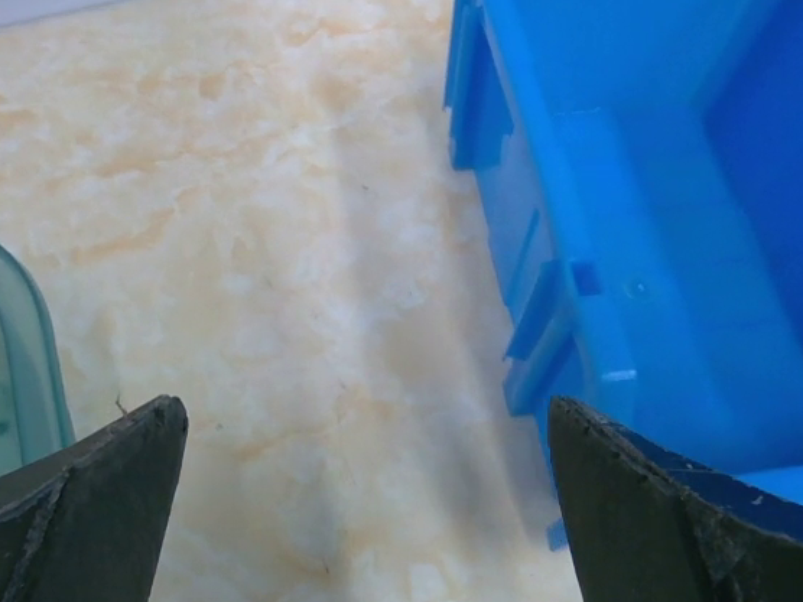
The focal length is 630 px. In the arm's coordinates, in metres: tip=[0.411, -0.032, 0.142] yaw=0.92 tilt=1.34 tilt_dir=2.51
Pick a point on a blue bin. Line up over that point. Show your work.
Blue bin: pixel (708, 130)
Spot straight below the gripper: (385, 514)
Offset right in the picture ≈ 0.176 m
Offset up in the picture ≈ 0.195 m
Picture right, in the arm's axes = (cos(yaw), sin(yaw)) = (cos(0.92), sin(0.92)) = (0.606, 0.796)
Picture up, in the arm's axes = (-sin(yaw), cos(yaw)) = (-0.796, 0.606)
Move = offset right × picture right + offset up × picture up = 0.176 × (0.606, 0.796) + 0.195 × (-0.796, 0.606) = (-0.049, 0.258) m
New position = tip + move = (0.411, -0.032) + (-0.049, 0.258) = (0.362, 0.226) m
Distance to move = √((-0.049)² + 0.258²) = 0.263 m
Lined up before moving (within 0.02 m)? 0.263 ≥ 0.02, so no
